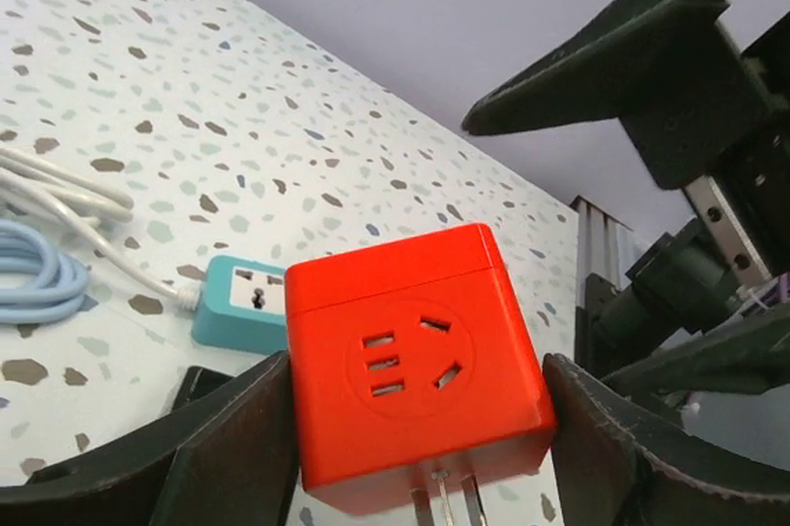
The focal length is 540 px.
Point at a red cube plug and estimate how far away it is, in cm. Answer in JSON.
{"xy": [419, 384], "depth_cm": 12.3}
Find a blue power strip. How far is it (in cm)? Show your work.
Pixel: (241, 312)
Opposite edges: (237, 348), (252, 261)
Size in pixels = √((252 - 237)² + (348 - 261)²) = 88 px
True size ≈ 5.6 cm
Depth = focal length × true size / size in pixels = 540 × 5.6 / 88 = 34.4 cm
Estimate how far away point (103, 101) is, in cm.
42.5
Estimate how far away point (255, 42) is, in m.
0.63
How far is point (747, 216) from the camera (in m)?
0.20
